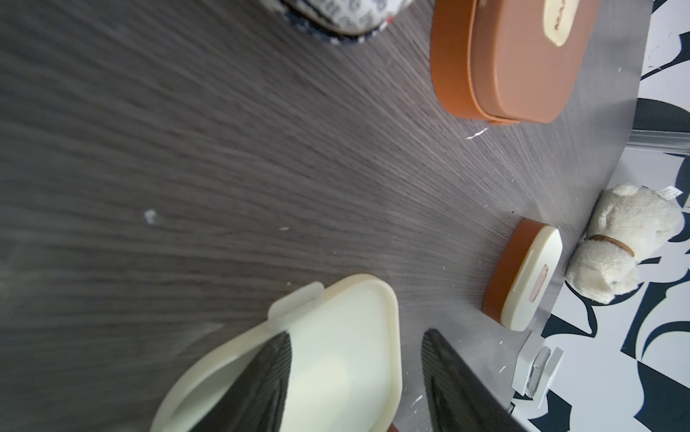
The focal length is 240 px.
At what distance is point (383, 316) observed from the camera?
137mm

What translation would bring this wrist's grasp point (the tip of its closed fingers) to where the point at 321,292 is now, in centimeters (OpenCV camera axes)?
(-1.3, -1.7, 0.9)

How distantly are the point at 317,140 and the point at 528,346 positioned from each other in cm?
60.9

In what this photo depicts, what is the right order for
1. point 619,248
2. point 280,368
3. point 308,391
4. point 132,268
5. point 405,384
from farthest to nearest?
point 619,248 → point 405,384 → point 308,391 → point 280,368 → point 132,268

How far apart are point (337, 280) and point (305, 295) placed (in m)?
0.016

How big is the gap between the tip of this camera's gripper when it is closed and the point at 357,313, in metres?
0.026

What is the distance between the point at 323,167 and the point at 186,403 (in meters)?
0.086

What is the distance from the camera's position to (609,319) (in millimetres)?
576

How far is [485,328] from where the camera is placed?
279mm

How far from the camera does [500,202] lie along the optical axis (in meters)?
0.200

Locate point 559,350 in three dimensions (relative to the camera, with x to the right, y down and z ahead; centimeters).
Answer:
(40.5, 25.7, 46.6)

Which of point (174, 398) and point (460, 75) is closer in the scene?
point (174, 398)

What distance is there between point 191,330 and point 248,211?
39mm

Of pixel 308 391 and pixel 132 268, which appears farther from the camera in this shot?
pixel 308 391

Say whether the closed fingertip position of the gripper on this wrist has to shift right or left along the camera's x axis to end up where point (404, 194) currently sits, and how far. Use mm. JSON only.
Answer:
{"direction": "right", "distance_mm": 27}

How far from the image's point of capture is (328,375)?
0.119 meters

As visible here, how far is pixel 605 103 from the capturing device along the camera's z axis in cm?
34.1

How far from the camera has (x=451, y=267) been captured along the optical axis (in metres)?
0.178

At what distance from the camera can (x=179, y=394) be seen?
0.077 m

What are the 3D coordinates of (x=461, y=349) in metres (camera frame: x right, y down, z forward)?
(0.114, 0.135, 0.247)

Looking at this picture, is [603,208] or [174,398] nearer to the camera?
[174,398]

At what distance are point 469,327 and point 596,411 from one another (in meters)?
0.640

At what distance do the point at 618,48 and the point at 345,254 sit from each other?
0.438 meters

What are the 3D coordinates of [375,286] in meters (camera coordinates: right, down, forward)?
(0.013, 0.037, 0.123)

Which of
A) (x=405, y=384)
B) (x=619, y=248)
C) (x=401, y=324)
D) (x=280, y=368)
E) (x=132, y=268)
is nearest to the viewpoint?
(x=132, y=268)

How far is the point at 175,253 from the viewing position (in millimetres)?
67

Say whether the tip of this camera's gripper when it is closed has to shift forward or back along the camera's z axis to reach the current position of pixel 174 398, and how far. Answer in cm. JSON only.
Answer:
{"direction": "back", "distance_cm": 1.9}
